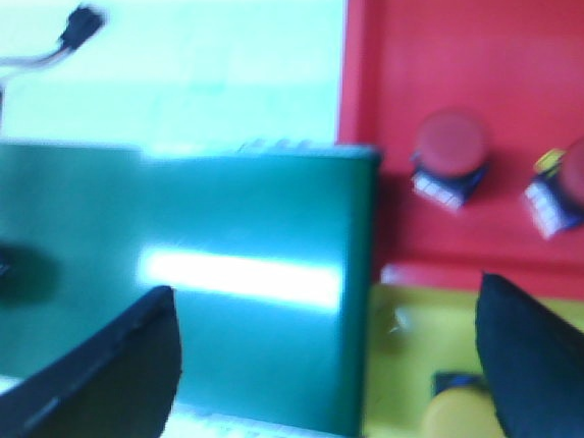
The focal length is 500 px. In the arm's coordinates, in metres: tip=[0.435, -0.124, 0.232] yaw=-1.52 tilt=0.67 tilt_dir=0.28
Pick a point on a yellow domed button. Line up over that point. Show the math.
Yellow domed button: at (463, 412)
Spot straight below the gripper: (395, 328)
Offset right in the picture ≈ 0.033 m
Offset up in the picture ≈ -0.038 m
Picture right, in the arm's axes = (cos(yaw), sin(yaw)) = (cos(-1.52), sin(-1.52)) = (0.051, -0.999)
Picture up, in the arm's axes = (-sin(yaw), cos(yaw)) = (0.999, 0.051)
Move = offset right × picture right + offset up × picture up = 0.033 × (0.051, -0.999) + (-0.038) × (0.999, 0.051) = (-0.036, -0.035) m
Goal = tip + move = (0.435, -0.124) + (-0.036, -0.035) = (0.399, -0.159) m
Distance to move = √((-0.036)² + (-0.035)²) = 0.050 m
Lined up already (within 0.02 m)? 0.050 ≥ 0.02, so no
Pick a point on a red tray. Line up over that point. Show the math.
Red tray: at (540, 45)
Spot straight below the gripper: (395, 328)
Offset right in the picture ≈ 0.108 m
Offset up in the picture ≈ 0.183 m
Picture right, in the arm's axes = (cos(yaw), sin(yaw)) = (cos(-1.52), sin(-1.52)) = (0.051, -0.999)
Picture up, in the arm's axes = (-sin(yaw), cos(yaw)) = (0.999, 0.051)
Move = offset right × picture right + offset up × picture up = 0.108 × (0.051, -0.999) + 0.183 × (0.999, 0.051) = (0.188, -0.099) m
Goal = tip + move = (0.435, -0.124) + (0.188, -0.099) = (0.623, -0.223) m
Distance to move = √(0.188² + (-0.099)²) = 0.212 m
Lined up already (within 0.02 m)? 0.212 ≥ 0.02, so no
